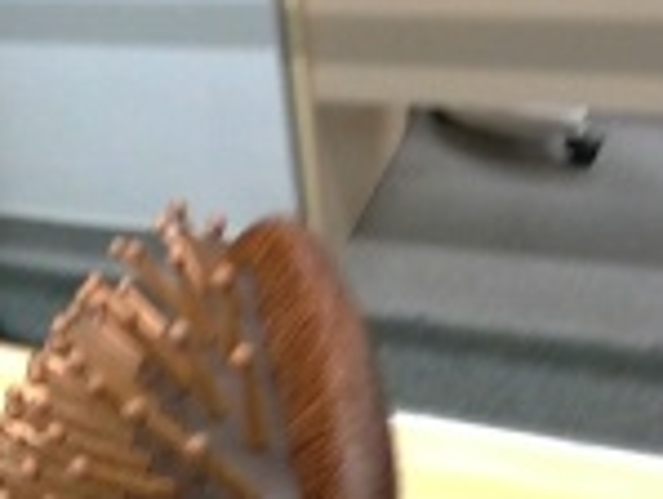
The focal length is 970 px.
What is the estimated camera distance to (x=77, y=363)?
0.124 m

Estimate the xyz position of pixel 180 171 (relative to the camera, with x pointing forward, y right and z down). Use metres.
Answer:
(1.546, -0.246, -0.126)

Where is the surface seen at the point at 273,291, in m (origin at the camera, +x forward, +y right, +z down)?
(0.137, -0.008, 0.006)

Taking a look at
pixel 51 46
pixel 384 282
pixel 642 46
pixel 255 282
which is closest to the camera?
pixel 255 282

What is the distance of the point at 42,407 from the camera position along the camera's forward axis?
12.3 cm

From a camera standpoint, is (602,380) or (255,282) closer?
(255,282)

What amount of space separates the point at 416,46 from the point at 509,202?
50.6 cm

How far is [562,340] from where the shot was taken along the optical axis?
146.3 cm

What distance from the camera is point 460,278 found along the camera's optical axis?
1.612 metres

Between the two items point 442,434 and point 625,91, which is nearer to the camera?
point 442,434

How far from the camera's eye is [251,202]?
1549 mm

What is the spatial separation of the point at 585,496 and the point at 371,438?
12.27 inches

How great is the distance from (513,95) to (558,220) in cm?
41.4

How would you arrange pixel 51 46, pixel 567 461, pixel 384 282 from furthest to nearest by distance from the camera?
pixel 384 282 > pixel 51 46 > pixel 567 461

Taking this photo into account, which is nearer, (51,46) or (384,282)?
(51,46)

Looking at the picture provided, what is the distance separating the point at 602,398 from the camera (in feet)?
4.460

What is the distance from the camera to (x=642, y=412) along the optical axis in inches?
52.53

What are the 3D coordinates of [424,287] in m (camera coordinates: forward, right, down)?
(1.596, 0.146, 0.060)

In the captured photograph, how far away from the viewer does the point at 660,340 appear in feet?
4.753

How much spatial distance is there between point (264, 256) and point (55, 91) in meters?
1.472

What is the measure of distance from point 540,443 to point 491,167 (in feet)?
4.985

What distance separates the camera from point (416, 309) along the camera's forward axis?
1.554 meters

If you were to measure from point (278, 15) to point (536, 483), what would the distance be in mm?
1060
